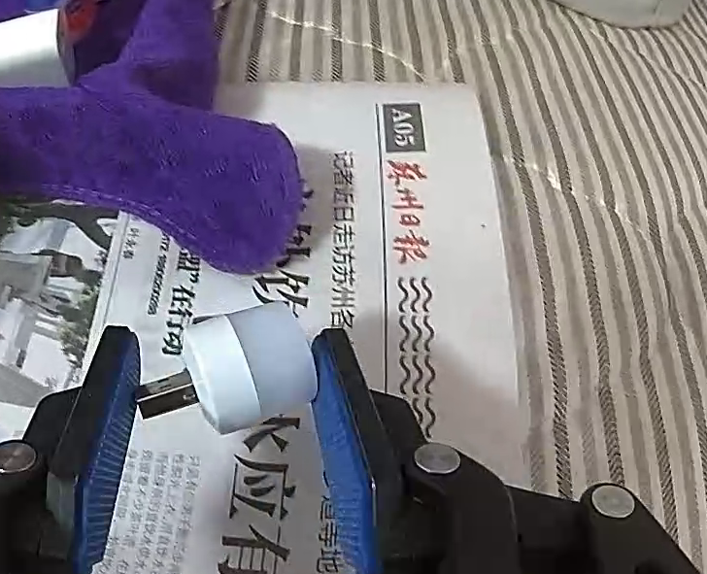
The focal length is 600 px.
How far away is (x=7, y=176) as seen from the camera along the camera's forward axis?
165 millimetres

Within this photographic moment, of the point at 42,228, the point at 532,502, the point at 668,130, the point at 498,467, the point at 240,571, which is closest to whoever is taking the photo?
the point at 532,502

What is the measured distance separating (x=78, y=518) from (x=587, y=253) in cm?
16.2

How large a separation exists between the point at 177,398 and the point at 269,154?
0.222 ft

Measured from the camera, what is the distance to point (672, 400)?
160 mm

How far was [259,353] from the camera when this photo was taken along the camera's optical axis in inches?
4.32

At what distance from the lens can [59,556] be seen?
0.06 meters

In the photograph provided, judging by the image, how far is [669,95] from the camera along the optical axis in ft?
0.74

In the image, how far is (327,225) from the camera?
0.568ft

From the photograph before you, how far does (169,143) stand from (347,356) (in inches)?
3.02

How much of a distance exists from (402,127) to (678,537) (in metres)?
0.15

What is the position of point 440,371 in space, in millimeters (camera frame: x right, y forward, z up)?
(23, 155, -22)

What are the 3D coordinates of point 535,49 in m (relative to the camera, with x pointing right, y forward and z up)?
(0.081, 0.231, 0.096)

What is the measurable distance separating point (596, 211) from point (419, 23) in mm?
109

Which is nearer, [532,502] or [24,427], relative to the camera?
[532,502]

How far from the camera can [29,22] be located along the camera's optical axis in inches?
6.77

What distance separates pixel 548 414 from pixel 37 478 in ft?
0.42

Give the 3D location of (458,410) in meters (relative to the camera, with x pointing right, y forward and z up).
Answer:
(0.028, 0.151, -0.032)

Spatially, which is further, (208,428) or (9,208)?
(9,208)

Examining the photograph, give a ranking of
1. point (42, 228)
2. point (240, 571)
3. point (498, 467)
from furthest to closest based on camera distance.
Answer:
point (42, 228), point (498, 467), point (240, 571)

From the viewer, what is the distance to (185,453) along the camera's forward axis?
0.462ft

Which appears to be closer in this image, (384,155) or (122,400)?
(122,400)

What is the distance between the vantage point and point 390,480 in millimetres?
82
